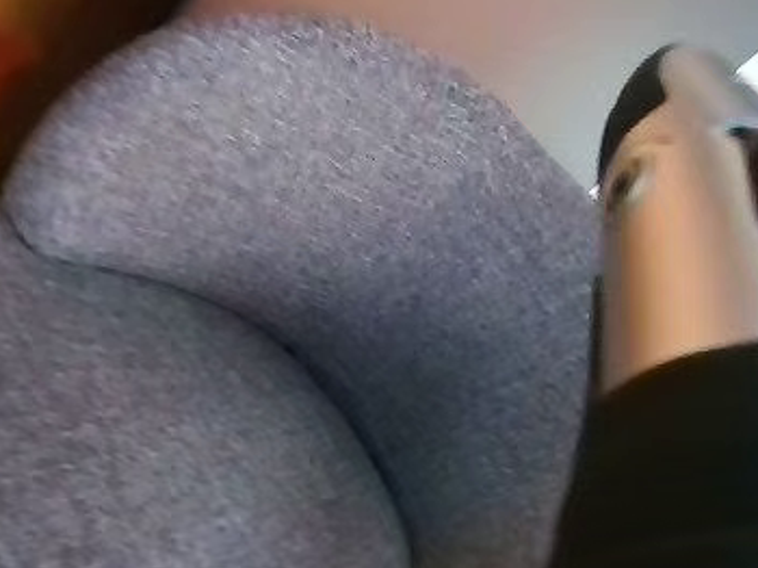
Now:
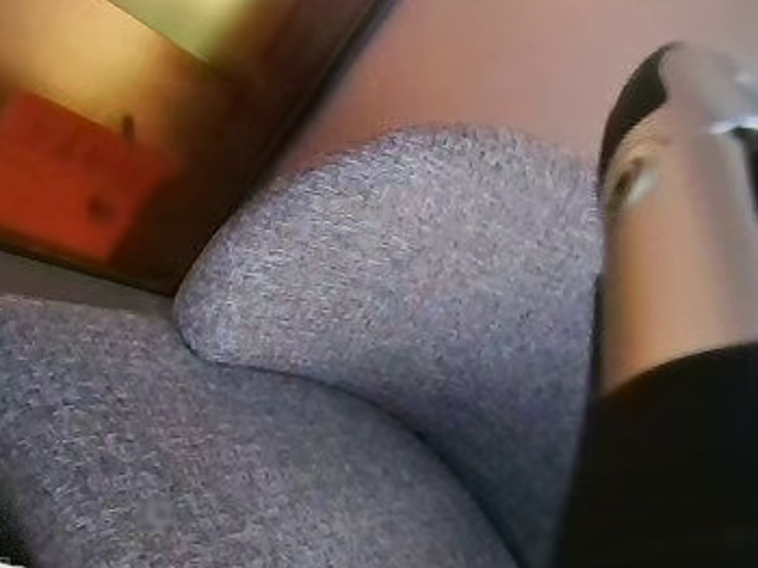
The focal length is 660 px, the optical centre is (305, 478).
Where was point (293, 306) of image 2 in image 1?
[139, 200]
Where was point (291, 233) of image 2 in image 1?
[130, 116]
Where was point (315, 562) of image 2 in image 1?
[158, 463]
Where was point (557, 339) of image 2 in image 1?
[415, 250]
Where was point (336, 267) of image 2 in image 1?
[184, 159]
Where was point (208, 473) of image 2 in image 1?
[38, 370]
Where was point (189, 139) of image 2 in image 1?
[44, 25]
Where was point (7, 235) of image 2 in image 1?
out of view
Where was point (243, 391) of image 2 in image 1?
[86, 291]
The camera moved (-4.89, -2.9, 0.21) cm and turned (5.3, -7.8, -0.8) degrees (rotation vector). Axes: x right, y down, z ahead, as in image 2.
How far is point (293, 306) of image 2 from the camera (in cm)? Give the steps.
Match in image 1: (139, 200)
Lens distortion: small
Corrected for the turn = (139, 200) rotated by (-5.3, 7.8, 0.8) degrees = (239, 273)
Parallax in x = 239 - 293 = -54 px
Pixels from centre = 239 - 305 = -66 px
Depth = (focal length * move right - pixels from centre * move ahead) / parallax = (660 * (-4.89) - (-66) * 0.21) / (-54) = (-3227.4 - (-13.86)) / (-54) = -3213.54 / (-54) = 59.5 cm
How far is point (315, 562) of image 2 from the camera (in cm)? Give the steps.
Match in image 1: (158, 463)
Lens distortion: small
Corrected for the turn = (158, 463) rotated by (-5.3, 7.8, 0.8) degrees = (250, 523)
Parallax in x = 250 - 315 = -65 px
Pixels from centre = 250 - 305 = -55 px
Depth = (focal length * move right - pixels from centre * move ahead) / parallax = (660 * (-4.89) - (-55) * 0.21) / (-65) = (-3227.4 - (-11.55)) / (-65) = -3215.85 / (-65) = 49.5 cm
